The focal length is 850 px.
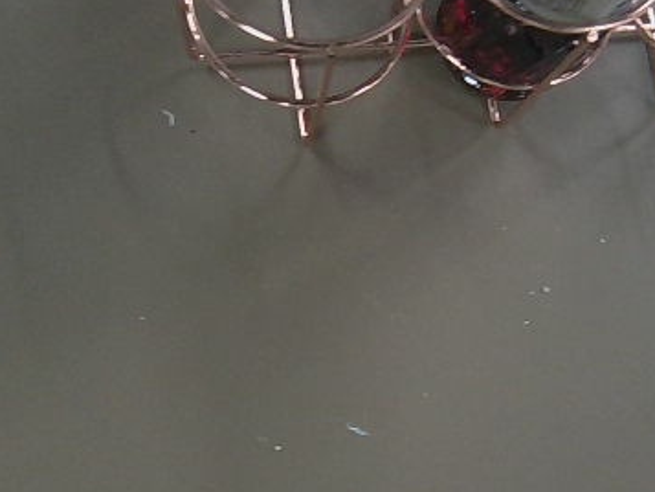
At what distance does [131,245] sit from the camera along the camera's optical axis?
36.7 cm

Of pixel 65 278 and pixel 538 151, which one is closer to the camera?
pixel 65 278

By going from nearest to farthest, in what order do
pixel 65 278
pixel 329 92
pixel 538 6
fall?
pixel 538 6 → pixel 65 278 → pixel 329 92

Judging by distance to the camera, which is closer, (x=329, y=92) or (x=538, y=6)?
(x=538, y=6)

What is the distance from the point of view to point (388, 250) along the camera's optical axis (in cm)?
37.7

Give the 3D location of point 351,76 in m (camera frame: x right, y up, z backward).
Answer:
(0.011, 0.078, -0.389)

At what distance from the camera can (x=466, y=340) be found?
37.4 centimetres

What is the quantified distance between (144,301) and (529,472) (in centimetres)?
18.0

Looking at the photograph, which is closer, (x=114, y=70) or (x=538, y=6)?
(x=538, y=6)

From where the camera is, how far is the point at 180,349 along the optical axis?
1.190 ft

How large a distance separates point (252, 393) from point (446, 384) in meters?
0.083

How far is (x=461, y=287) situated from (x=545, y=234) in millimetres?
48

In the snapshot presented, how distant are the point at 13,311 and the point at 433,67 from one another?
20.9cm

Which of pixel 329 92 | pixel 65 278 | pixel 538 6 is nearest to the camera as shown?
pixel 538 6

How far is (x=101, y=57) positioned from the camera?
378 millimetres

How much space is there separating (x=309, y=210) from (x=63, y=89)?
116 millimetres

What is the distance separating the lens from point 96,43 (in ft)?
1.243

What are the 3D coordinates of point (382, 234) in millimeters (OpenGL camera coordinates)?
(24, 5, -378)

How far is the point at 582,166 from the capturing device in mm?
392

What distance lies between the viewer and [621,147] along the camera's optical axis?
39.5 cm

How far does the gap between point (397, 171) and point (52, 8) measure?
16.5 centimetres

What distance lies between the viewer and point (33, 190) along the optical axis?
1.204 feet

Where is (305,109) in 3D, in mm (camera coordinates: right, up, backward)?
(-10, 61, -382)
